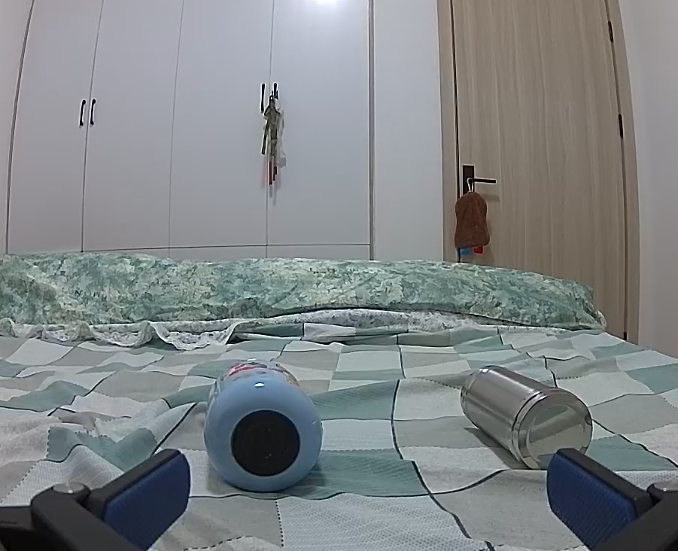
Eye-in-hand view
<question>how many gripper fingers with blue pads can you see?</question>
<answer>two, one each side</answer>
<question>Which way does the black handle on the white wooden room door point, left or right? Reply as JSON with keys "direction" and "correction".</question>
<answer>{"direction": "right", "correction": "the room door is light brown wood grain, not white"}</answer>
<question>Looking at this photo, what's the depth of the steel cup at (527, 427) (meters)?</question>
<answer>The estimated depth of the steel cup at (527, 427) from the camera is 0.38 m.</answer>
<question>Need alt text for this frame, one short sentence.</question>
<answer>A gripper faces a light blue container and a shiny metal one lying on a checked bedspread.</answer>
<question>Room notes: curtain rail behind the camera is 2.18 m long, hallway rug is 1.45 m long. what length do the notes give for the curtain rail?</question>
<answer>2.18 m</answer>
